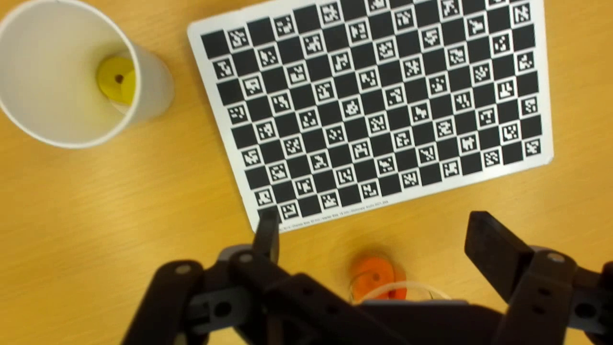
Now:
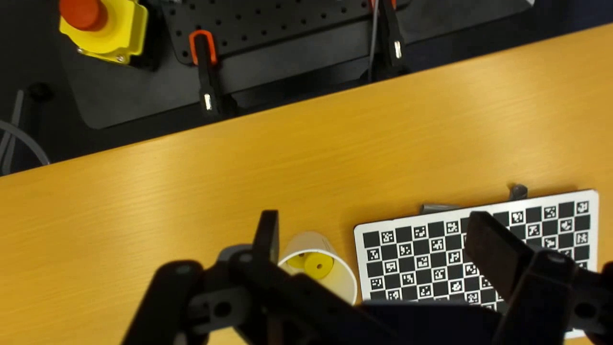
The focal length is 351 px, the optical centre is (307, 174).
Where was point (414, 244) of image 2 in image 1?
[280, 48]
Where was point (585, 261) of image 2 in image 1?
[530, 53]
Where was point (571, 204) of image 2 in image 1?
out of view
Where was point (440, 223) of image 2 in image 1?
[313, 10]
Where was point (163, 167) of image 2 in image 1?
out of view
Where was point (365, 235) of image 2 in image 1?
[206, 40]
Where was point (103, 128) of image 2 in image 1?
out of view
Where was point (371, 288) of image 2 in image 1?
[232, 124]
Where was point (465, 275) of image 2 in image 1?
[362, 90]
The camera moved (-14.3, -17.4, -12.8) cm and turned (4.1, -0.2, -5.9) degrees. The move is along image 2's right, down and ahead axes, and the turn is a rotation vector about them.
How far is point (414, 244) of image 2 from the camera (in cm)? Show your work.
Same point in image 1: (280, 48)
Lens distortion: small
Corrected for the turn = (280, 48) rotated by (-4.1, 0.2, 5.9) degrees = (293, 74)
Parallax in y = 74 - 244 = -170 px
Pixels from centre = 74 - 174 = -100 px
Depth = (focal length * move down - pixels from centre * move ahead) / parallax = (351 * (-17.4) - (-100) * (-12.8)) / (-170) = (-6107.4 - 1280) / (-170) = -7387.4 / (-170) = 43.5 cm
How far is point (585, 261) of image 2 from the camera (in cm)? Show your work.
Same point in image 1: (530, 53)
Lens distortion: small
Corrected for the turn = (530, 53) rotated by (-4.1, 0.2, 5.9) degrees = (537, 103)
Parallax in y = 103 - 261 = -158 px
Pixels from centre = 103 - 174 = -71 px
Depth = (focal length * move down - pixels from centre * move ahead) / parallax = (351 * (-17.4) - (-71) * (-12.8)) / (-158) = (-6107.4 - 908.8) / (-158) = -7016.2 / (-158) = 44.4 cm
